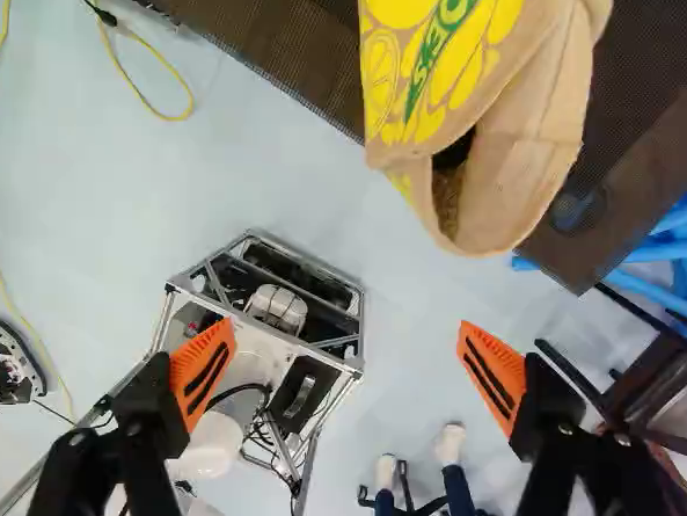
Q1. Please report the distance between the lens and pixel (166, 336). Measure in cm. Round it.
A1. About 76cm from the camera.

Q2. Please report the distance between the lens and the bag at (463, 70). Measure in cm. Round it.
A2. About 20cm from the camera.

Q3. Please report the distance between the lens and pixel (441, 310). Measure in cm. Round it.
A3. About 126cm from the camera.

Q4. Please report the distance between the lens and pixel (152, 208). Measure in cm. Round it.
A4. About 119cm from the camera.

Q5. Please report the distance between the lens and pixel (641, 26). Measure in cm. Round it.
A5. About 36cm from the camera.

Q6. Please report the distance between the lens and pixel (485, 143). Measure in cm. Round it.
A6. About 21cm from the camera.

